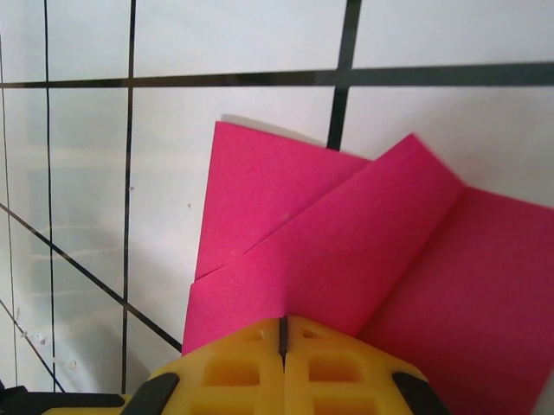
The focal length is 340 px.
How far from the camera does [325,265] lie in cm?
8.3

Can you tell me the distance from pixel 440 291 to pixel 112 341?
16.6 cm

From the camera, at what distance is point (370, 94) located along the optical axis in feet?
0.248

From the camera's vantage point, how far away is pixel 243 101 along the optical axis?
0.329ft

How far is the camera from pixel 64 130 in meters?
0.190

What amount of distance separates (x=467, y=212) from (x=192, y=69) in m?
0.094

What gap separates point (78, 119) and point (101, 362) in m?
0.131

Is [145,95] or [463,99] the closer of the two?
[463,99]

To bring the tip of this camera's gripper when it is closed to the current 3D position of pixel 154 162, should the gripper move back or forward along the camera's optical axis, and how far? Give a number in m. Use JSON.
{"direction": "forward", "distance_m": 0.041}

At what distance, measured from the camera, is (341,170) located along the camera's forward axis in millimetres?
80

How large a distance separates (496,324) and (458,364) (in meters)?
0.012

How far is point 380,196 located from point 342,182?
1.1 cm

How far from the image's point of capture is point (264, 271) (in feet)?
0.316

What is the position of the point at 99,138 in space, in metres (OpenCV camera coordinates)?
(-0.085, -0.035, 0.163)

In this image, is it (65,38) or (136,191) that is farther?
(65,38)

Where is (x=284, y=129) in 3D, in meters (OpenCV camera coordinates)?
(0.002, -0.022, 0.092)

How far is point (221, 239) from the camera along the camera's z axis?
110 mm

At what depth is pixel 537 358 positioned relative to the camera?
0.198 feet

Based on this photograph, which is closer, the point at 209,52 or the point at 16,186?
the point at 209,52

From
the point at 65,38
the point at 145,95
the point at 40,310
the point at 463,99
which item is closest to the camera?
the point at 463,99

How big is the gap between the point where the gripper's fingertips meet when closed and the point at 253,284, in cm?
1.7

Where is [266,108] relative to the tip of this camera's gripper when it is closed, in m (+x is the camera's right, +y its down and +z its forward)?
(-0.005, -0.063, 0.002)

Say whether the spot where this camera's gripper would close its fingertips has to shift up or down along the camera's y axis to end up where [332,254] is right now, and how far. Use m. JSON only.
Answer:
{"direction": "up", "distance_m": 0.024}

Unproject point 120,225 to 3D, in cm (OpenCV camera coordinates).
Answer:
(-7.2, 0.6, 15.6)

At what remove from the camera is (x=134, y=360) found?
0.160 metres

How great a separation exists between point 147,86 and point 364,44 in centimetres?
9.0

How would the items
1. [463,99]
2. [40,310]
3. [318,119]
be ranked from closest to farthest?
[463,99] → [318,119] → [40,310]
